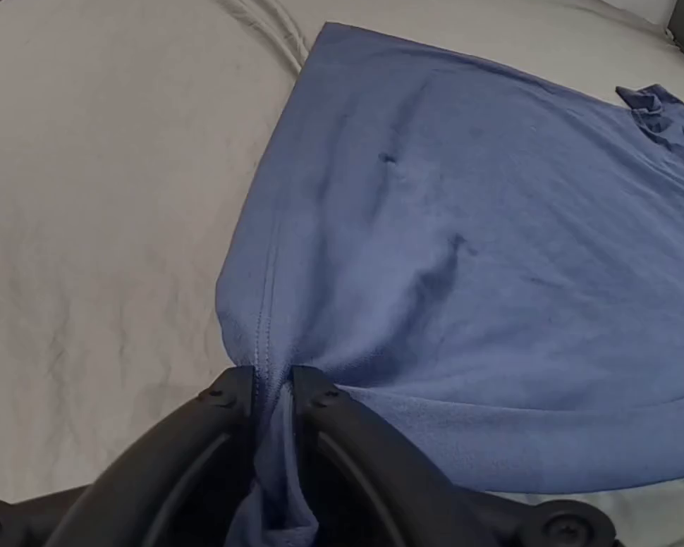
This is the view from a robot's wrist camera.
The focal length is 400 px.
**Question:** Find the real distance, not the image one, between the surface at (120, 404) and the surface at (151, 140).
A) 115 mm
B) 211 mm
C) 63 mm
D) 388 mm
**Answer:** B

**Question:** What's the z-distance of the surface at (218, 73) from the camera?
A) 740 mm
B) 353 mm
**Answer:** B

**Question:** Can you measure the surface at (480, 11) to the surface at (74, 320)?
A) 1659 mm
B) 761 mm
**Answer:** B

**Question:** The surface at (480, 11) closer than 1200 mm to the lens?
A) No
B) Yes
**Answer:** B

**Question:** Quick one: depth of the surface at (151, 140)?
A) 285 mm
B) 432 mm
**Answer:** A

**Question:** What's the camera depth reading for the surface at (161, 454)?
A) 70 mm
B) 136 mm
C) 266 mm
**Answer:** A

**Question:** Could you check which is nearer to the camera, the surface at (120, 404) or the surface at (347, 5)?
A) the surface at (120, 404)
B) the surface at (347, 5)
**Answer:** A

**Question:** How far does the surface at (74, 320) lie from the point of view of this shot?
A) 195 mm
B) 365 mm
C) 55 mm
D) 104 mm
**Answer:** A

